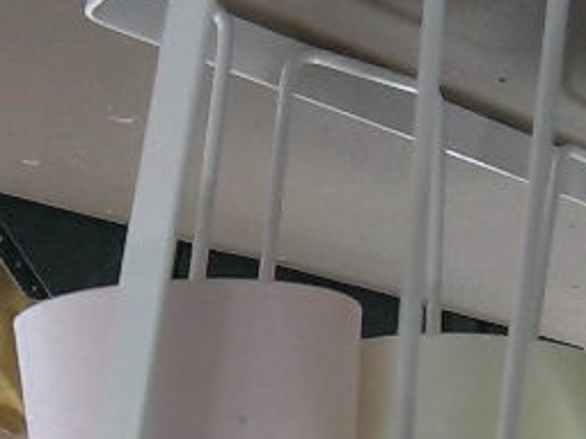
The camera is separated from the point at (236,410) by 19 cm.
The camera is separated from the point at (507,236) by 44 cm.
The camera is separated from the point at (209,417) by 19 cm.
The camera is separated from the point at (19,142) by 43 cm.
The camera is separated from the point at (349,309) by 22 cm.
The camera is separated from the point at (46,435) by 21 cm.
